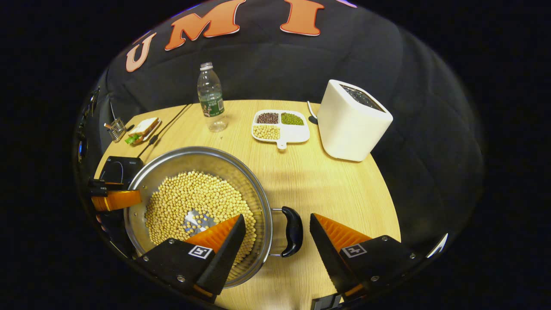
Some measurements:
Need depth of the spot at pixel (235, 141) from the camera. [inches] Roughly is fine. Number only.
14
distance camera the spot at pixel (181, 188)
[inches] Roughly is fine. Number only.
9
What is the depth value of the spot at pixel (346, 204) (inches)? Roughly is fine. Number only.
10
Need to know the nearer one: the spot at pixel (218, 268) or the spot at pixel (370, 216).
spot at pixel (218, 268)
